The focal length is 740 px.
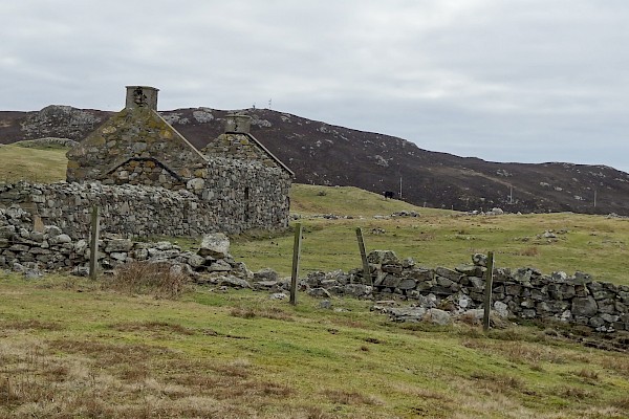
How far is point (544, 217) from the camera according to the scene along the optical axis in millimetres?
56688

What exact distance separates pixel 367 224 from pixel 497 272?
28.1m

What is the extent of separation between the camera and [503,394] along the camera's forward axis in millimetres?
11883

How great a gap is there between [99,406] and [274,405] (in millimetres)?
2032

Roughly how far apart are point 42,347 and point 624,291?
1435 cm

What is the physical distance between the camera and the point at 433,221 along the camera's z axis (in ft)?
168

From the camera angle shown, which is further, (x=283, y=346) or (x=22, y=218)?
(x=22, y=218)

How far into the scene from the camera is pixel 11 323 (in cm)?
1247

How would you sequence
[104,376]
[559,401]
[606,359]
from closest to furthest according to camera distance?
[104,376] → [559,401] → [606,359]

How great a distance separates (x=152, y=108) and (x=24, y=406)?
31862 millimetres

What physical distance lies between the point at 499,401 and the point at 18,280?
40.8 ft

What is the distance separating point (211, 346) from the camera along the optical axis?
39.7 feet

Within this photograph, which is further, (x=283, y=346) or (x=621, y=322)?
(x=621, y=322)

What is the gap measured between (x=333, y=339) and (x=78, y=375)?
5.83 m

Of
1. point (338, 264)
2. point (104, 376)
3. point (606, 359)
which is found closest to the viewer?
point (104, 376)

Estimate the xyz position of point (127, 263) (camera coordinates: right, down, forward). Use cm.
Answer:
(-522, 151, 2053)

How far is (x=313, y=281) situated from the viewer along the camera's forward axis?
2167 cm

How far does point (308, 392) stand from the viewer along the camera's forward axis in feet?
32.0

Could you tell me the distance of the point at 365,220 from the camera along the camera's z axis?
5194 cm

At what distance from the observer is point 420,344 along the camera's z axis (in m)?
14.6

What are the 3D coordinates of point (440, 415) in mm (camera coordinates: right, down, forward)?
(1626, 2651, 9469)

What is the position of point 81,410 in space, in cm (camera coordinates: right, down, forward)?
(-254, 219, 802)
